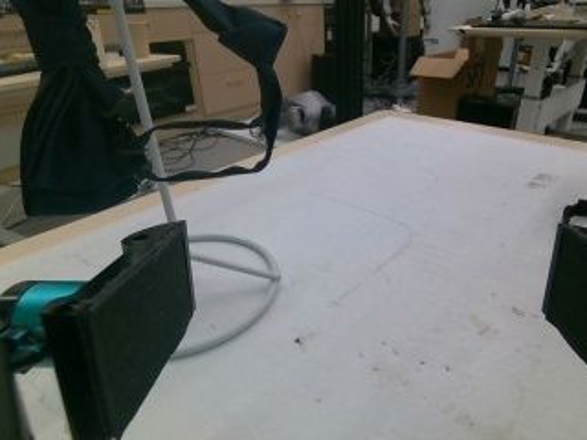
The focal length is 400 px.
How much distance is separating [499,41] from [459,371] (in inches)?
100.39

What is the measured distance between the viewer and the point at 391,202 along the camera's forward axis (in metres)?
0.40

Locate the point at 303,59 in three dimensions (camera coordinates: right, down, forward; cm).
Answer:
(9.0, -132.7, 328.7)

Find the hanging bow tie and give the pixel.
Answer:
(252,44)

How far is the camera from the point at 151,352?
0.07m

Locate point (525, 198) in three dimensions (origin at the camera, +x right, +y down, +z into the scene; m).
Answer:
(0.239, -0.022, 0.389)

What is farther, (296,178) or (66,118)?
(296,178)

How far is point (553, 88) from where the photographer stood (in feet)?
6.80

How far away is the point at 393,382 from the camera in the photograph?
0.700ft

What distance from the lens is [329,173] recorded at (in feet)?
1.55

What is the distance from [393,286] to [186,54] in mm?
2724

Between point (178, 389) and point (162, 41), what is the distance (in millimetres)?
2663

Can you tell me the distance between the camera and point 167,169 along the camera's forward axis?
2.26 metres

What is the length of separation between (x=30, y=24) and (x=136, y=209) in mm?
296

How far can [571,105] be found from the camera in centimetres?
211.0

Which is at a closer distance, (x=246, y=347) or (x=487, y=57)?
(x=246, y=347)

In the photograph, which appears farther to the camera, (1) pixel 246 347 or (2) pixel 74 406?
(1) pixel 246 347

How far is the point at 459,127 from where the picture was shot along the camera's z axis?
0.67 meters
